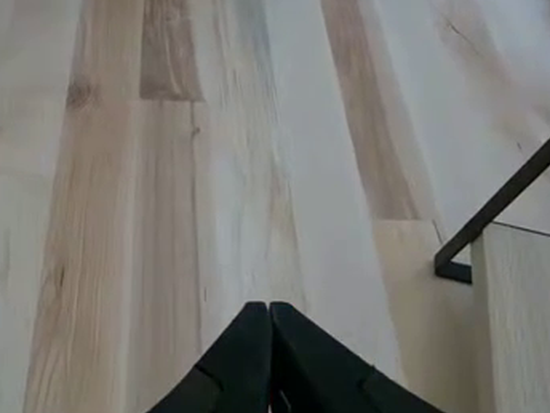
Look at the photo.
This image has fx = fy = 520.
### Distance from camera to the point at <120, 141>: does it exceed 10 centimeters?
yep

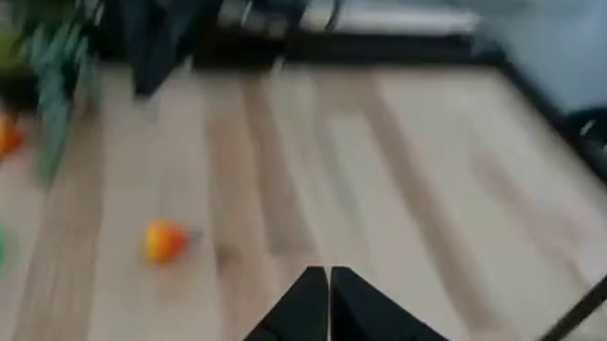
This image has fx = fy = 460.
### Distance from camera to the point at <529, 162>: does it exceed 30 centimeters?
yep

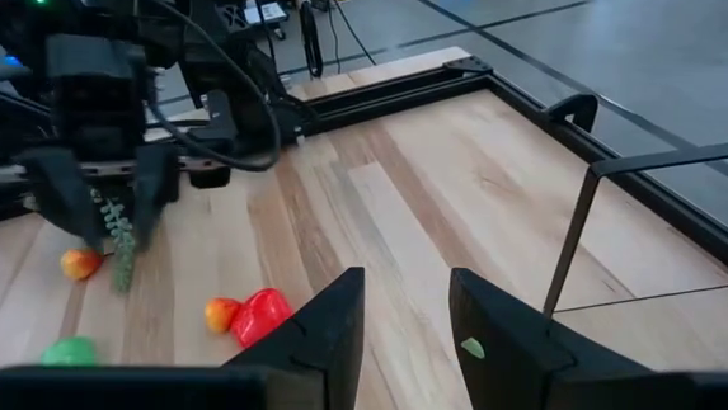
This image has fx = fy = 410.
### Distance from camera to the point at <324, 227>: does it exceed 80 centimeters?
nope

